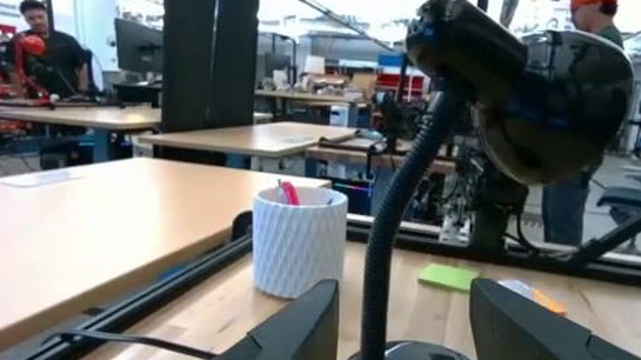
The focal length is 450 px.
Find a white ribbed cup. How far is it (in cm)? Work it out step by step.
Location: (298, 239)
Endpoints: (252, 238), (343, 242)
Apparent size = √((343 − 252)² + (242 − 238)²) = 91 px
Physical size ≈ 10.8 cm
Distance from the camera = focal length × physical size / apparent size = 450 × 10.8 / 91 = 53.4 cm
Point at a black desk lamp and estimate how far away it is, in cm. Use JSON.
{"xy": [378, 260], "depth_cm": 33.6}
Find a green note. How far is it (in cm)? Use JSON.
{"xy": [450, 276], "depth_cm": 64.5}
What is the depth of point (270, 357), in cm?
6.6
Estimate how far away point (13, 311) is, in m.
0.495
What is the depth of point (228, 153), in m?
2.152
